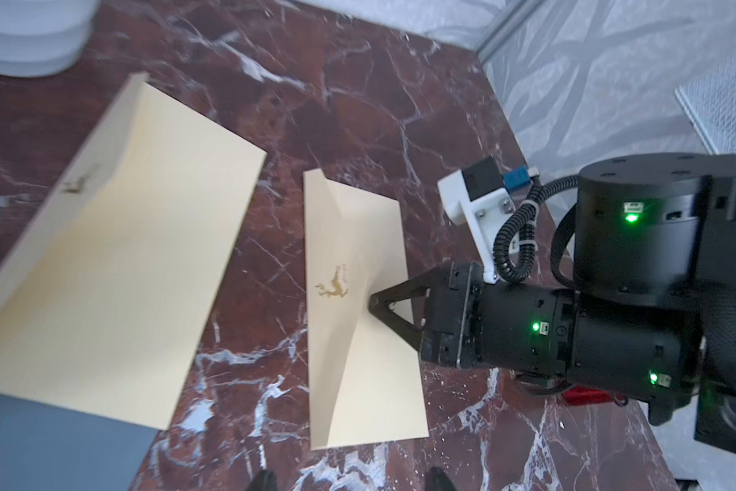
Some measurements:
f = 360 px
which way sideways does the cream envelope located at (80, 330) need to go in the picture to line up with the gripper? -> Right.
Along the horizontal axis of the image, is the cream envelope located at (80, 330) left or right of the paper located at (363, 366)? -> Left.
Is it true that advancing the gripper 120 mm would make its fingertips overshoot the paper located at (363, 366)? (yes/no) -> No.
